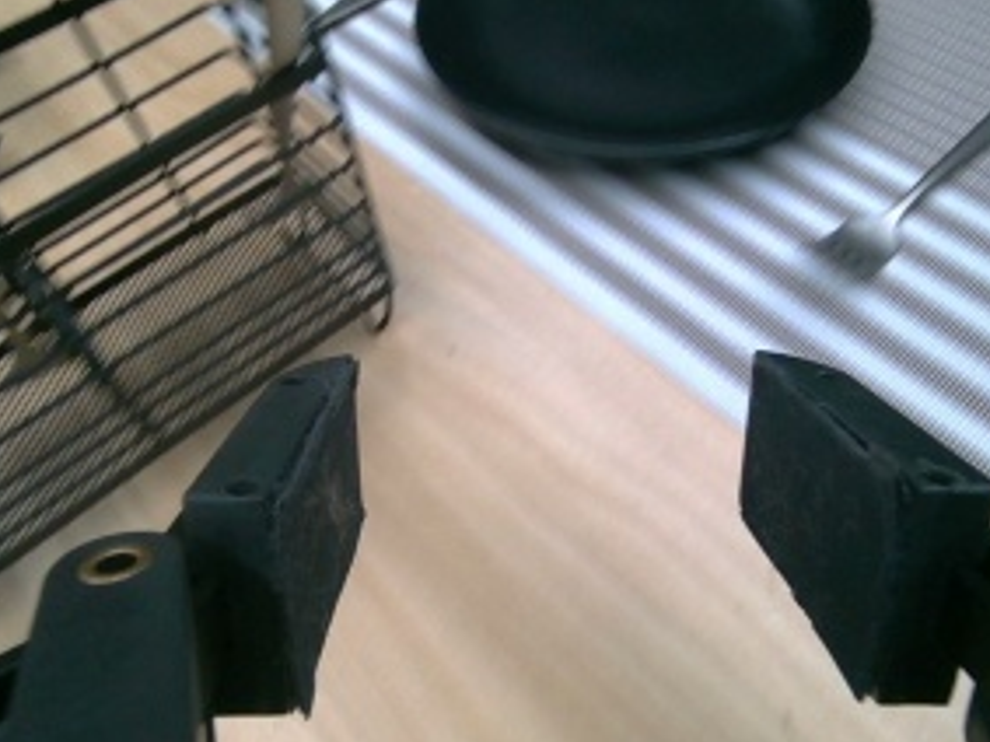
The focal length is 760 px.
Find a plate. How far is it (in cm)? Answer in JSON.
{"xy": [645, 26], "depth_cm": 37.9}
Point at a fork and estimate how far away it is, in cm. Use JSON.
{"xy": [925, 176], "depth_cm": 31.5}
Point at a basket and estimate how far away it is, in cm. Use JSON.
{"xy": [15, 253], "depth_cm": 17.3}
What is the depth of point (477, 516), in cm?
25.8
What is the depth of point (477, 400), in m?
0.282
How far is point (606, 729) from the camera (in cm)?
22.0
